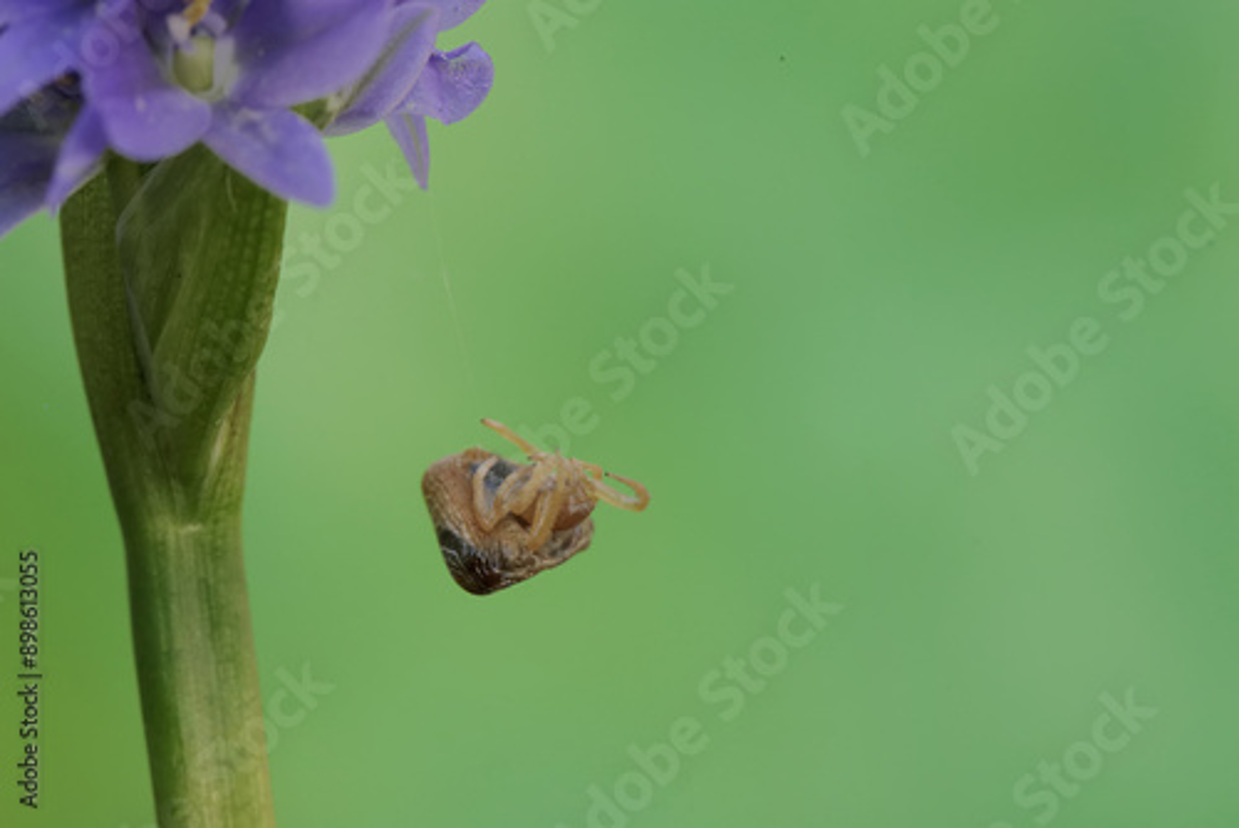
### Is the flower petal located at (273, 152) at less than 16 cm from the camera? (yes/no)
yes

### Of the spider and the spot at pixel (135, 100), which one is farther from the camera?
spider

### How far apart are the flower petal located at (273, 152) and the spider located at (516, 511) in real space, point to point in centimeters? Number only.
4.1

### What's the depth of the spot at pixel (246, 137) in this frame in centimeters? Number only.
10.0

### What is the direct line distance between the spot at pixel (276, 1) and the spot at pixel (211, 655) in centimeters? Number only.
2.9

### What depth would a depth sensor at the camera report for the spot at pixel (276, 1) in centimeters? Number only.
10.3

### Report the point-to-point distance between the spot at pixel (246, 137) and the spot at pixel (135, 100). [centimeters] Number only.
0.5

